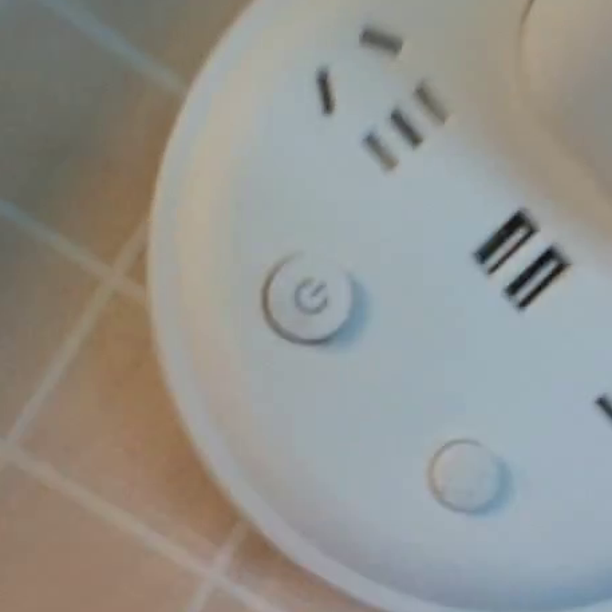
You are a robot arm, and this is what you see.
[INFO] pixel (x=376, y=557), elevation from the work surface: 0.029 m.
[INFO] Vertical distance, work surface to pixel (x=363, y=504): 0.030 m.
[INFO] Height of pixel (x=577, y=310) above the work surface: 0.031 m.
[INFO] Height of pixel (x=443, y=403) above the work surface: 0.031 m.
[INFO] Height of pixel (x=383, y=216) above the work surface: 0.031 m.
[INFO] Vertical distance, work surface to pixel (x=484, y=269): 0.031 m.
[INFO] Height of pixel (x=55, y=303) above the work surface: 0.000 m.
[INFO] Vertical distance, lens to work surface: 0.242 m.
